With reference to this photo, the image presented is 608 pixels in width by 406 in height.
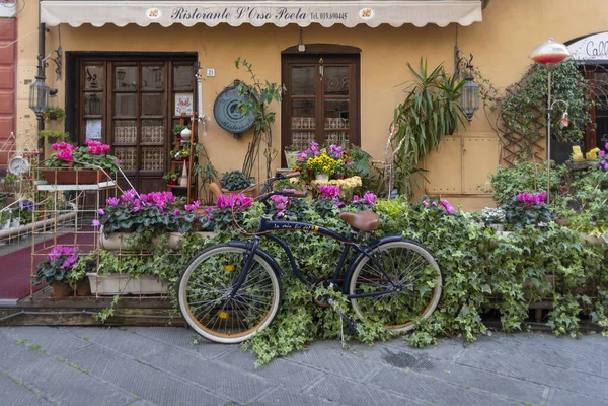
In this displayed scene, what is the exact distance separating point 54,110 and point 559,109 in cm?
752

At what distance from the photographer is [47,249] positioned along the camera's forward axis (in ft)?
14.0

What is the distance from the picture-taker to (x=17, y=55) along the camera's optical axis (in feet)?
22.4

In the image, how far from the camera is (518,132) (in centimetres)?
680

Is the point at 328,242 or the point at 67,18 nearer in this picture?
the point at 328,242

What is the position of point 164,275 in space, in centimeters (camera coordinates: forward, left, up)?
(357, 112, -58)

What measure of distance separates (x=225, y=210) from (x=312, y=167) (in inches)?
100.0

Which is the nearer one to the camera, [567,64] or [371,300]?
[371,300]

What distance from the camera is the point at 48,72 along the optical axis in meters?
6.85

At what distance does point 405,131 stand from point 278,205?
3627mm

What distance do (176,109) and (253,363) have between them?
521cm

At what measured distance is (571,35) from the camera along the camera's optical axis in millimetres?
6883

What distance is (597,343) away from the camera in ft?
10.8

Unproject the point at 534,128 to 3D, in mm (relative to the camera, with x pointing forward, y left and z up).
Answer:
(6816, -3546, 1146)

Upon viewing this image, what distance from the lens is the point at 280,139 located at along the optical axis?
7.00m

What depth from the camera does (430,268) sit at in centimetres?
337

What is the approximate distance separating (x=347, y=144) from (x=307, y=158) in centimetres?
122

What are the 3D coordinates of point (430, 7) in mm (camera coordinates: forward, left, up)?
(6242, -1777, 2748)

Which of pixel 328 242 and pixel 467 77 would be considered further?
pixel 467 77

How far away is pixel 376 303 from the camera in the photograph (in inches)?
135

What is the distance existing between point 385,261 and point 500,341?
103 centimetres
